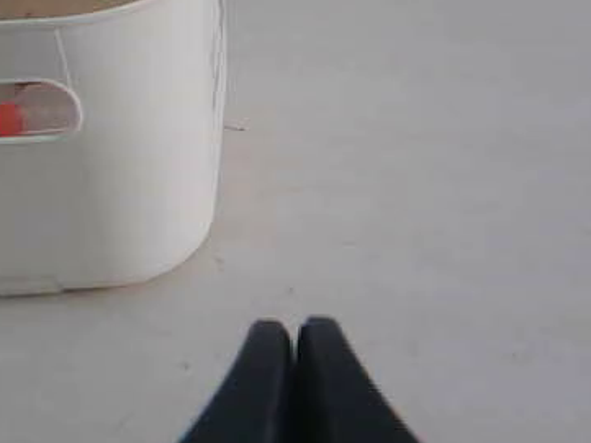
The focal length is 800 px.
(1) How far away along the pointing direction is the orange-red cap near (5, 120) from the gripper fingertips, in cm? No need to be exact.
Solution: 35
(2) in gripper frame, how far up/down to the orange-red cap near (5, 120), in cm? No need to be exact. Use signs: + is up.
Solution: -7
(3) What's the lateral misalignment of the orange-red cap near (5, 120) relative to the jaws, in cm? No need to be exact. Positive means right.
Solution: -17
